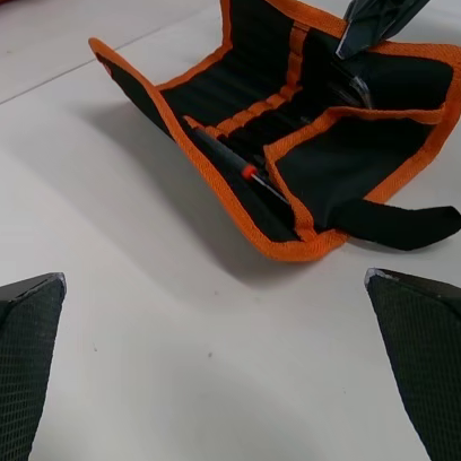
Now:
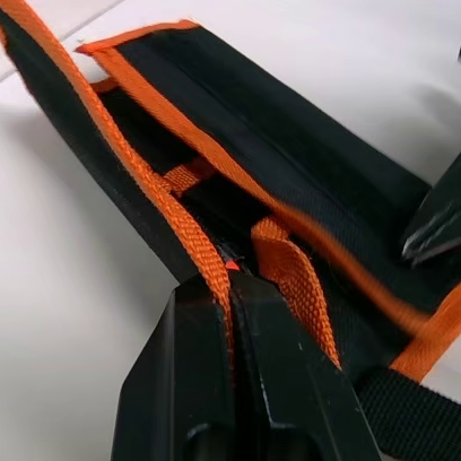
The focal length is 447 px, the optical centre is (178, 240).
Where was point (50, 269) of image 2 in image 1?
[76, 167]
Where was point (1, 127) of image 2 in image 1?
[54, 102]
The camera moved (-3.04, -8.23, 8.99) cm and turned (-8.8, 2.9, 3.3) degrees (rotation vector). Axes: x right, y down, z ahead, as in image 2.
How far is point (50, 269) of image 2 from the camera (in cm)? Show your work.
Match in image 1: (76, 167)
Lens distortion: small
With the camera's turn undone = (76, 167) rotated by (8.8, -2.9, -3.3) degrees = (41, 100)
Shift in y = 100 − 269 = -169 px
Pixels from centre = 100 − 240 = -140 px
Depth = (focal length × move down − pixels from centre × move ahead) / shift = (447 × (-8.23) − (-140) × 8.99) / (-169) = (-3678.81 − (-1258.6)) / (-169) = -2420.21 / (-169) = 14.3 cm
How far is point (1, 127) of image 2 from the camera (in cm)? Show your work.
Match in image 1: (54, 102)
Lens distortion: small
With the camera's turn undone = (54, 102) rotated by (8.8, -2.9, -3.3) degrees = (10, 28)
Shift in y = 28 − 127 = -99 px
Pixels from centre = 28 − 240 = -212 px
Depth = (focal length × move down − pixels from centre × move ahead) / shift = (447 × (-8.23) − (-212) × 8.99) / (-99) = (-3678.81 − (-1905.88)) / (-99) = -1772.93 / (-99) = 17.9 cm
